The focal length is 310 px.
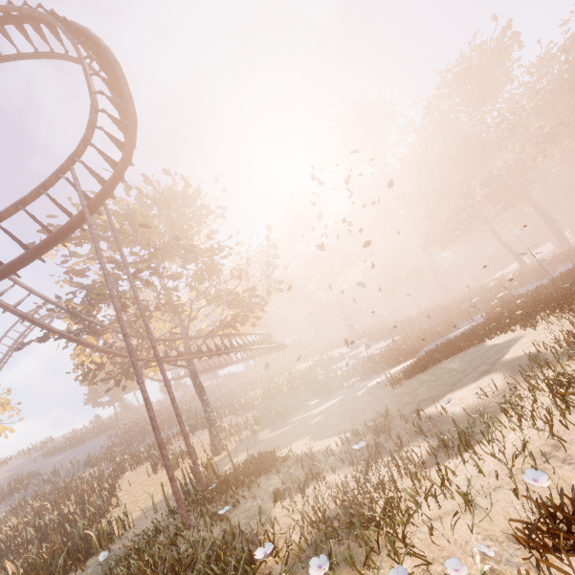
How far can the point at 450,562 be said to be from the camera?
2861 mm

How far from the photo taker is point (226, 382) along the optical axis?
211 feet

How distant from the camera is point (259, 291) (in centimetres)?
2403

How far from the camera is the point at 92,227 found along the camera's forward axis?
1006 cm

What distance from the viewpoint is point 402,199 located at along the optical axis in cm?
4674

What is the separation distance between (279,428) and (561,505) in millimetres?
17860

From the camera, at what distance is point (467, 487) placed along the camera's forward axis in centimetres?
376

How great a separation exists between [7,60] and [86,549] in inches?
870

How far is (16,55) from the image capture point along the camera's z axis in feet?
50.0

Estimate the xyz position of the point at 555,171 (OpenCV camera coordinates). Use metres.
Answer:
(53.12, -22.96, 59.96)

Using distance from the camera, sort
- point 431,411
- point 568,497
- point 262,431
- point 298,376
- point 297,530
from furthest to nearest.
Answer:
point 298,376, point 262,431, point 431,411, point 297,530, point 568,497

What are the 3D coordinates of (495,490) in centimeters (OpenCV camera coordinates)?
(258, 252, 376)

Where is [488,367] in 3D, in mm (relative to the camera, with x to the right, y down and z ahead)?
(5694, 2274, 8588)

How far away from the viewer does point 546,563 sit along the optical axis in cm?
232

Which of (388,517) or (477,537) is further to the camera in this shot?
(388,517)

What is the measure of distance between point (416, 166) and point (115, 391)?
205 feet

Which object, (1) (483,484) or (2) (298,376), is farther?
(2) (298,376)

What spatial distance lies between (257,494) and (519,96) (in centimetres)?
8363

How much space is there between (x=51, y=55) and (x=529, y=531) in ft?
75.5

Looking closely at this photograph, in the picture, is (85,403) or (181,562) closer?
(181,562)

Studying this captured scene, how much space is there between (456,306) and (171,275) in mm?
31468

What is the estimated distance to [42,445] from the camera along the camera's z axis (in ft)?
181

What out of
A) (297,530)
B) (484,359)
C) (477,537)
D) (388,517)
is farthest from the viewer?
(484,359)
